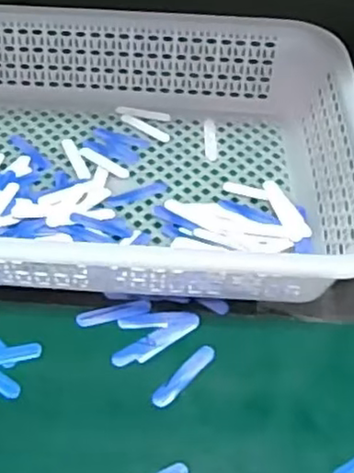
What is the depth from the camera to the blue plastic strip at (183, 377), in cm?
42.6
